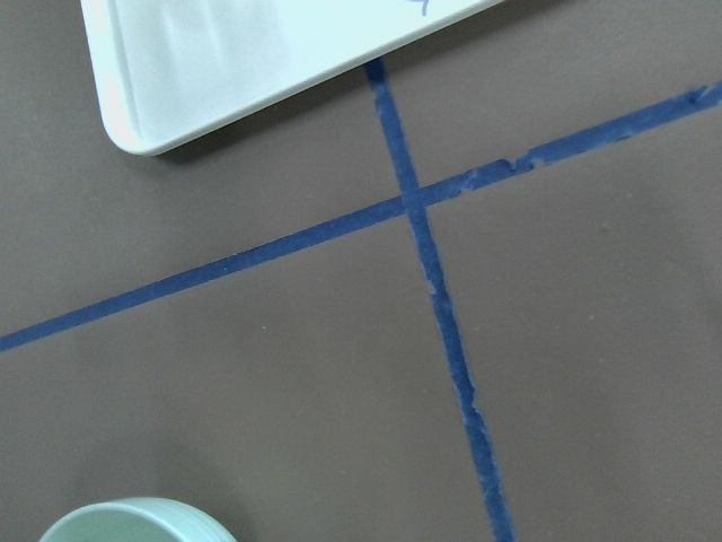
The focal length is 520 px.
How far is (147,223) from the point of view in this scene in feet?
1.055

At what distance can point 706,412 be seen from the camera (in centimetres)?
22.0

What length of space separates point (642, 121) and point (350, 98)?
142mm

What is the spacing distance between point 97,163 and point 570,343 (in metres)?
0.302

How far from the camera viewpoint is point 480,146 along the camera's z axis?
257mm

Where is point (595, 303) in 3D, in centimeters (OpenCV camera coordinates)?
(10.6, 1.5, 23.7)

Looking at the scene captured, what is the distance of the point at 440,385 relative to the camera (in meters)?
0.257

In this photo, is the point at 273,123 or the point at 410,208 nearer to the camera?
the point at 410,208

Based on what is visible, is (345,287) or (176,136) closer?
(345,287)

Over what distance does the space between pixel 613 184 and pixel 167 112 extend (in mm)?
251

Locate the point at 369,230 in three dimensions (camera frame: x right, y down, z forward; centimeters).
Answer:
(0.4, -2.0, 27.4)

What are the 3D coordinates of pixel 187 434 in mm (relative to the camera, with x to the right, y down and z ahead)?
(-102, 96, 304)

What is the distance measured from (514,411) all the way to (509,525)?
0.053m

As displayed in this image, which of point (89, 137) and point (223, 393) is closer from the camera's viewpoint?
point (223, 393)

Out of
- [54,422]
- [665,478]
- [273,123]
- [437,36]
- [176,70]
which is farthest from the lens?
[54,422]

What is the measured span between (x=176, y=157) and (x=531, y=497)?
0.269 m

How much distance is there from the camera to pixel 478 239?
25.5 cm

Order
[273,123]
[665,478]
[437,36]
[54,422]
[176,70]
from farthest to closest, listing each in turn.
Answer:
[54,422] → [176,70] → [273,123] → [437,36] → [665,478]

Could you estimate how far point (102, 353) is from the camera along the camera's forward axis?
328 millimetres

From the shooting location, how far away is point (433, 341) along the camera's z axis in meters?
0.260

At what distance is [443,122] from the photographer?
26.3 centimetres

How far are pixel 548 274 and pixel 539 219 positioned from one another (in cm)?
2.6

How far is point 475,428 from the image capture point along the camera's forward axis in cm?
25.1
